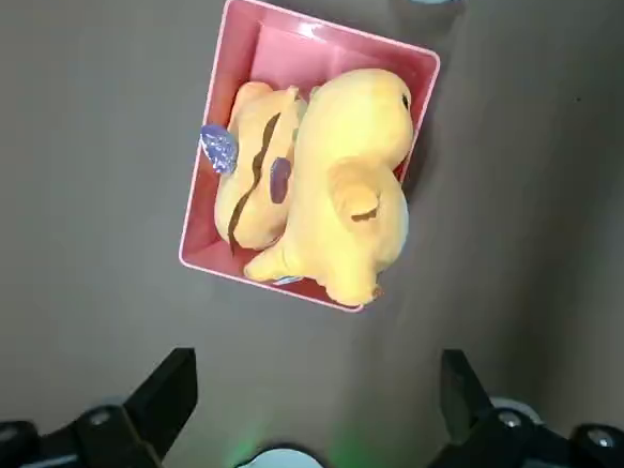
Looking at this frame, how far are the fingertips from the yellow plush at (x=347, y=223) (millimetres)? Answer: 229
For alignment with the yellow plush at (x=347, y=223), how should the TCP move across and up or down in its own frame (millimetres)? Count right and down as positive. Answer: 8, -20
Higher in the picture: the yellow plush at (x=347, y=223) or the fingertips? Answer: the yellow plush at (x=347, y=223)
